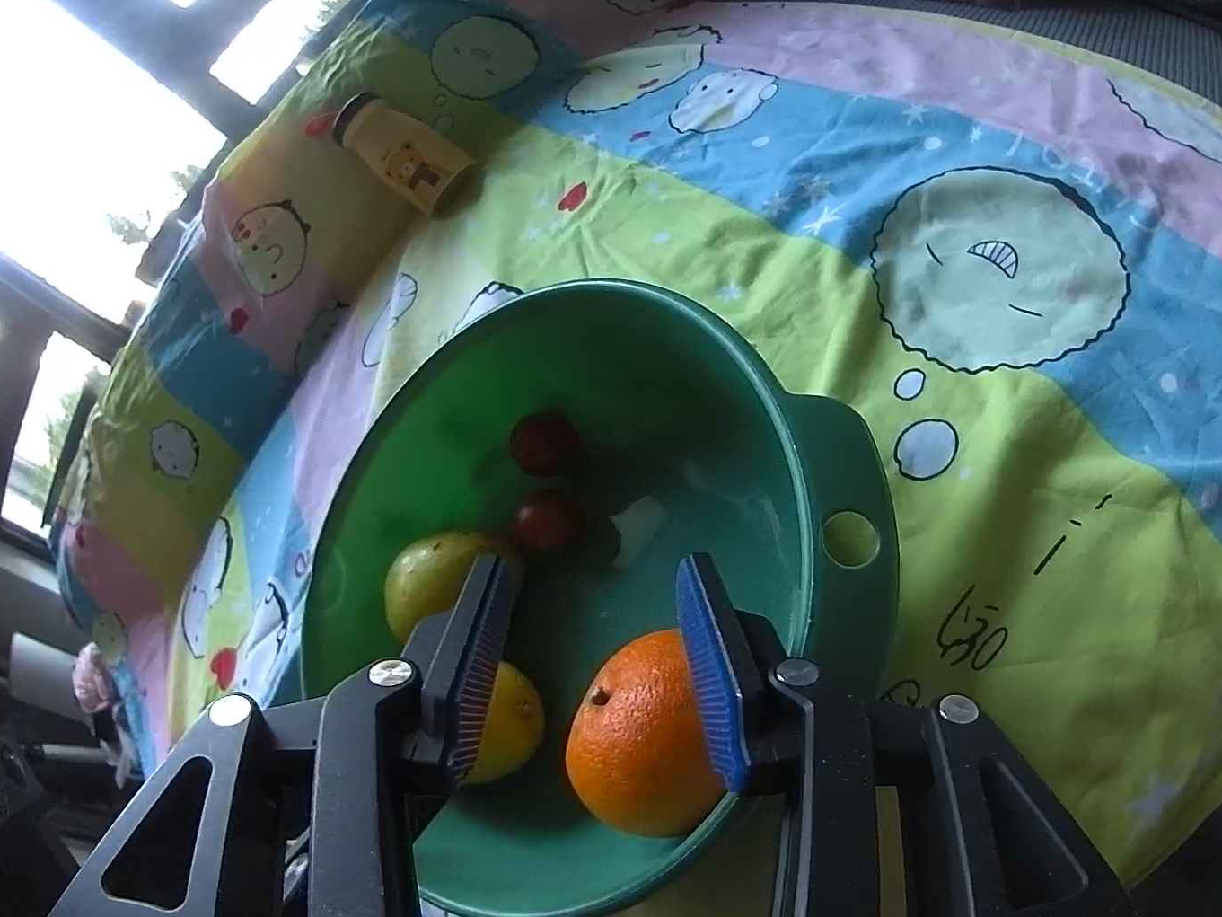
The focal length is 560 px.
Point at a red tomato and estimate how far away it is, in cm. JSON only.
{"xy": [543, 437], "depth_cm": 23.6}
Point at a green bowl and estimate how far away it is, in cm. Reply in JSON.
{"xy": [733, 465], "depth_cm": 18.9}
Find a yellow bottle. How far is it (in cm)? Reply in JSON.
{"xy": [408, 154], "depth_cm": 42.7}
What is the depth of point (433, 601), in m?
0.199
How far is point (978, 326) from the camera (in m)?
0.170
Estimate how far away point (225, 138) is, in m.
0.902
